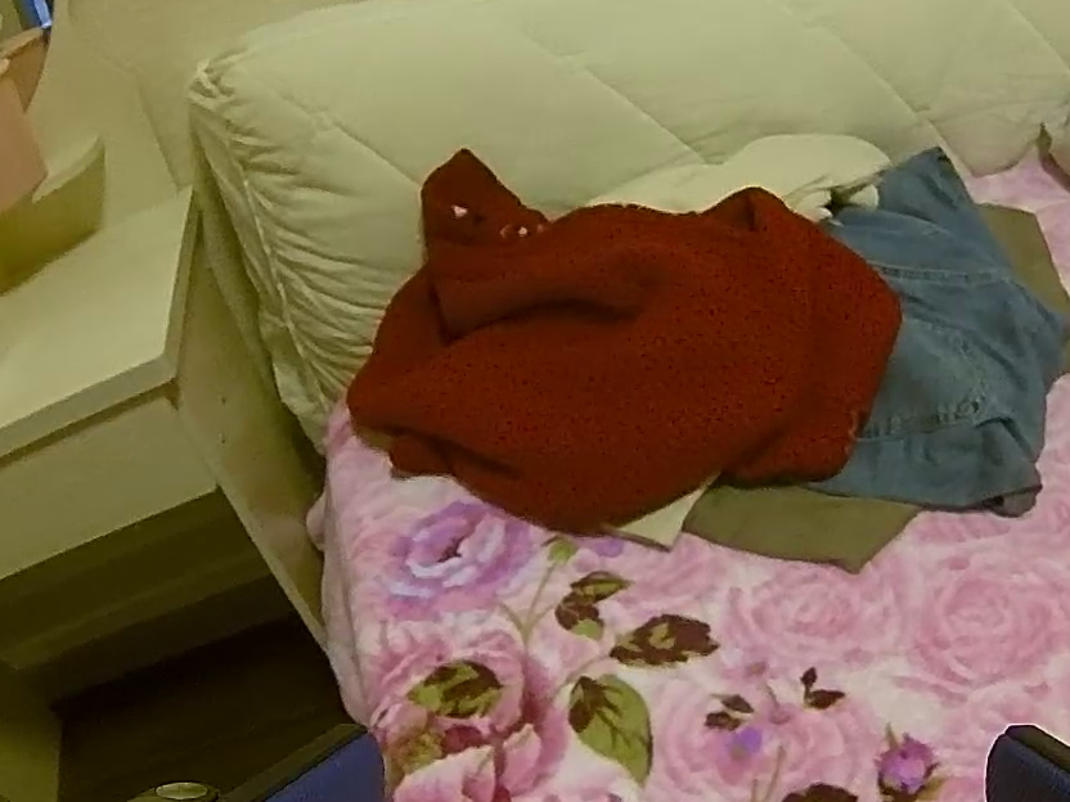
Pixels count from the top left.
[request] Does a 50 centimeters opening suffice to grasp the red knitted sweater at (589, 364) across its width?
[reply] yes
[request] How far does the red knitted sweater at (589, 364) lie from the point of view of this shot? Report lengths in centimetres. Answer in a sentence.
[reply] In this image, the depth of the red knitted sweater at (589, 364) is roughly 64.3 centimeters.
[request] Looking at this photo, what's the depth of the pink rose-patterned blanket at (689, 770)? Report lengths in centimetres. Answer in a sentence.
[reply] The estimated depth of the pink rose-patterned blanket at (689, 770) from the camera is 52.8 centimeters.
